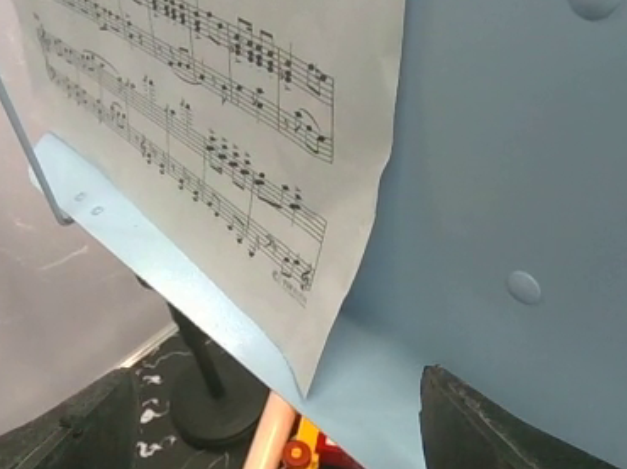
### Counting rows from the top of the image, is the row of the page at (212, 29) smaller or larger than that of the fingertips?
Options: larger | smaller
smaller

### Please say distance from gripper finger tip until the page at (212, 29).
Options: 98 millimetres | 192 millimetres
98 millimetres

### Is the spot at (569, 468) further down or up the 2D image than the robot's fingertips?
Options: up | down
down

